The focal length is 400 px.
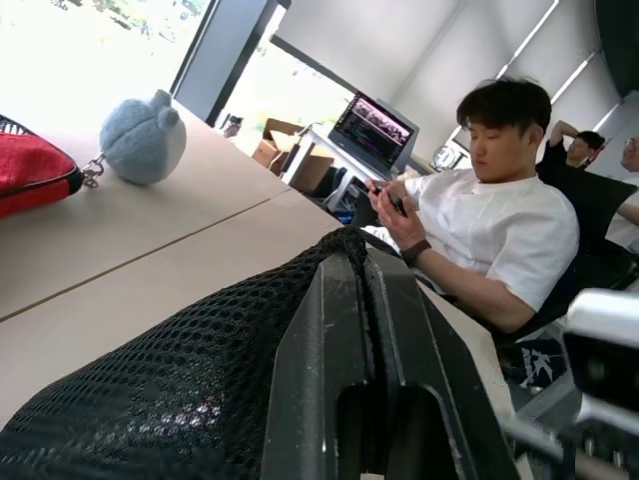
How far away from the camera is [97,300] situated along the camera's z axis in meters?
0.241

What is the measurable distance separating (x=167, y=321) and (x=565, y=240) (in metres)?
0.913

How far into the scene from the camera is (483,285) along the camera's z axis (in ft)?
2.795

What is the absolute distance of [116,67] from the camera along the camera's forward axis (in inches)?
24.94

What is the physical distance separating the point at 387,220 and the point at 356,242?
82.6 cm

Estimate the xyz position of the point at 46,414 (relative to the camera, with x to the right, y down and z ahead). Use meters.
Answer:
(-0.087, 0.054, 0.123)

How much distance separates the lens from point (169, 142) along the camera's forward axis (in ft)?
1.148

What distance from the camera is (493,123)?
2.977 ft

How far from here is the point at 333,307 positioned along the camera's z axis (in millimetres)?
69

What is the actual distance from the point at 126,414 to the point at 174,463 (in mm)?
24

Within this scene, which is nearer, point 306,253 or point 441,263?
point 306,253

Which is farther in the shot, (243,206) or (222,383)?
(243,206)

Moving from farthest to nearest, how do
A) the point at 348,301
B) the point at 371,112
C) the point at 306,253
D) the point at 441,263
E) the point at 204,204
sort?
the point at 371,112 → the point at 441,263 → the point at 204,204 → the point at 306,253 → the point at 348,301

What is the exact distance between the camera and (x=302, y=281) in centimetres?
10.5

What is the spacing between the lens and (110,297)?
24.9 centimetres

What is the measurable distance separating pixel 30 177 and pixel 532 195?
3.026 feet

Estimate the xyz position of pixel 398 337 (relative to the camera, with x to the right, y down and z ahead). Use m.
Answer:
(0.013, 0.016, 0.065)

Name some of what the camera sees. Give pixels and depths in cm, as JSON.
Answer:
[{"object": "seated person", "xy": [489, 235], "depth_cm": 89.4}]
